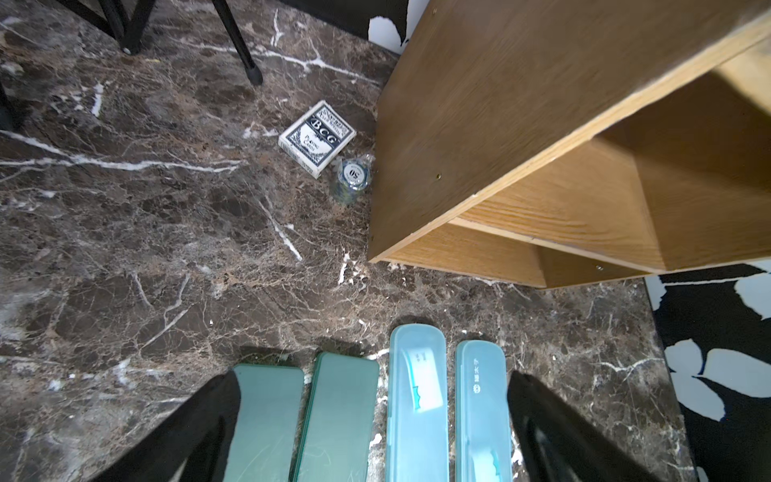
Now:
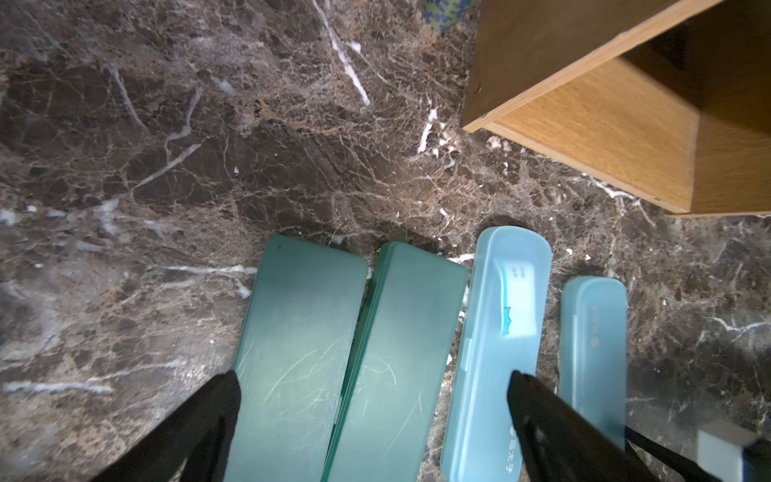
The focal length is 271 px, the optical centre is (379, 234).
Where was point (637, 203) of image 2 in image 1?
[511, 285]
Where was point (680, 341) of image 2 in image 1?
[577, 388]
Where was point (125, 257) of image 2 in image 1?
[131, 399]
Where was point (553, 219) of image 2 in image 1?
[447, 310]
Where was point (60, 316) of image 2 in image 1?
[81, 453]
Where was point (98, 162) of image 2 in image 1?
[119, 335]
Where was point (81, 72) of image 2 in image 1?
[114, 280]
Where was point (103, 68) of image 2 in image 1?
[128, 275]
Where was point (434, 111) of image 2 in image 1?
[347, 254]
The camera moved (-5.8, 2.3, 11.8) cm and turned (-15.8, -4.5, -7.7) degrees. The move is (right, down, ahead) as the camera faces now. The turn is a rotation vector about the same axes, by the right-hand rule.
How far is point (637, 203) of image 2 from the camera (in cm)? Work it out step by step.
Match in image 1: (511, 285)
Lens distortion: small
With the camera's turn undone = (511, 285) rotated by (15.8, 4.5, 7.7) degrees = (532, 229)
Parallax in x = 532 - 637 = -105 px
Pixels from centre = 532 - 379 = 153 px
Depth = (focal length × move right - pixels from centre × move ahead) / parallax = (271 × (-5.8) - 153 × 11.8) / (-105) = (-1571.8 - 1805.4) / (-105) = -3377.2 / (-105) = 32.2 cm
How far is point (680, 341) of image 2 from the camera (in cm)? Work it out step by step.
Match in image 1: (577, 388)
Lens distortion: small, but non-square pixels can throw off triangulation
Estimated depth ≈ 34.6 cm
